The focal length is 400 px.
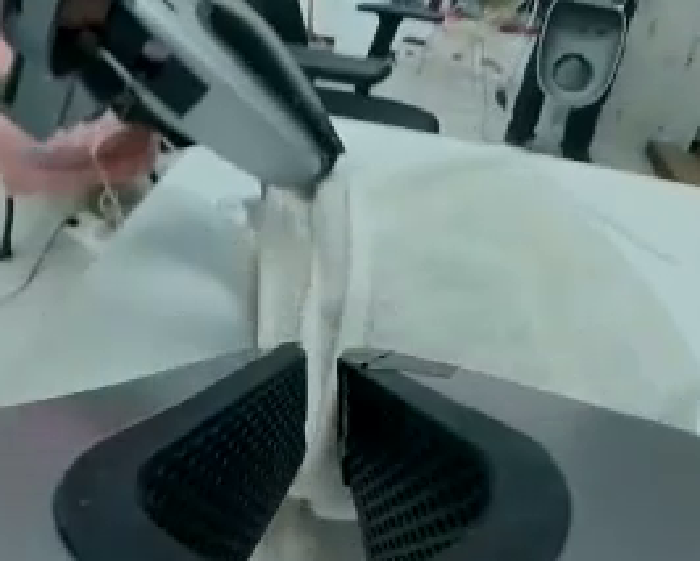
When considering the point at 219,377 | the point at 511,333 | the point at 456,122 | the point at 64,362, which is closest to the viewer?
the point at 219,377

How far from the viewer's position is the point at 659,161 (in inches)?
77.91

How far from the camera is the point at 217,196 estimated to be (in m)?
0.23

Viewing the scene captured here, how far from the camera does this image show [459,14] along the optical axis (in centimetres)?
221.7

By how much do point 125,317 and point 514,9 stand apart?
9.841 feet

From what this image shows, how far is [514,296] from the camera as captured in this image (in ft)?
0.72

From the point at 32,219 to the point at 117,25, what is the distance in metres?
1.41

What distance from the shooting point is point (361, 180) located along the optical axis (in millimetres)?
267

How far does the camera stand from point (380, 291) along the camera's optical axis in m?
0.21

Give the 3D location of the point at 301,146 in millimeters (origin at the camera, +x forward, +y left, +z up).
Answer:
(149, 19, 52)

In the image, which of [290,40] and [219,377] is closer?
[219,377]

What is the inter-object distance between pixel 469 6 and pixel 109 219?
2676mm

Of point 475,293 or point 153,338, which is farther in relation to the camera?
point 475,293

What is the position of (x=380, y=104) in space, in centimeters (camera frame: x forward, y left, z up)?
(106.5, -9.4, 50.1)

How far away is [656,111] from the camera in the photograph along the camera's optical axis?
6.506ft

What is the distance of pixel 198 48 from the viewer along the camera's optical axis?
0.12 meters

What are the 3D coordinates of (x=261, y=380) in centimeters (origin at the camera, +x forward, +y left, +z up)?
(10.2, 2.2, -2.6)

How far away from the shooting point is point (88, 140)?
34.15 inches

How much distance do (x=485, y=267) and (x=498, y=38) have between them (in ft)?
8.40

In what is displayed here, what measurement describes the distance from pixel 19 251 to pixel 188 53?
52.98 inches

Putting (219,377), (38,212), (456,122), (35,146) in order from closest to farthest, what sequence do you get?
(219,377) → (35,146) → (38,212) → (456,122)

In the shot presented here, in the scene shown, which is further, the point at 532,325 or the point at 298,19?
the point at 298,19

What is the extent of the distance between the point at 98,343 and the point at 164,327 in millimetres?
30
